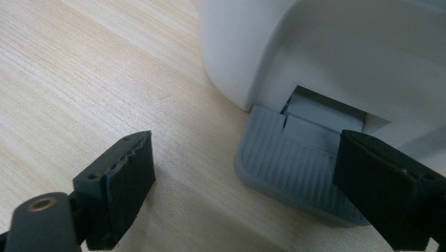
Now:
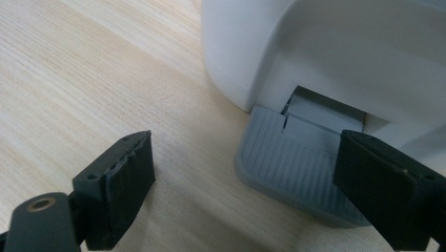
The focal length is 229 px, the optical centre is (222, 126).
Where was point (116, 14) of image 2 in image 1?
[113, 11]
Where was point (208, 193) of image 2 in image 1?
[208, 194]
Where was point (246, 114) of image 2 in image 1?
[246, 114]
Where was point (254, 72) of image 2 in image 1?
[253, 73]
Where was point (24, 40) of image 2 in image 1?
[20, 39]
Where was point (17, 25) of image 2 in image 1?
[12, 24]
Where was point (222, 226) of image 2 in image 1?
[222, 226]
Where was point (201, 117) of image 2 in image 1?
[200, 116]
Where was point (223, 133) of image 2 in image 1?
[223, 133]
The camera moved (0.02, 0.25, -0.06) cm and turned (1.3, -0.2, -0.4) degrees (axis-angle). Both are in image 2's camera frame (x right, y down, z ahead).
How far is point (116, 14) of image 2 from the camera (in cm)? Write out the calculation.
In image 1: (113, 11)
Lens distortion: small
With the camera's turn undone = (113, 11) rotated by (-1.3, 0.2, 0.4) degrees = (116, 17)
Shift in y = 17 − 14 = 3 px, too small to triangulate
Depth by eye ≈ 15.2 cm
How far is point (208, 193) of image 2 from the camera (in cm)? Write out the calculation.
In image 1: (208, 194)
Lens distortion: small
With the camera's turn undone = (208, 194) rotated by (-1.3, 0.2, 0.4) degrees = (208, 200)
Shift in y = 200 − 193 = 7 px, too small to triangulate
Depth by eye ≈ 10.4 cm
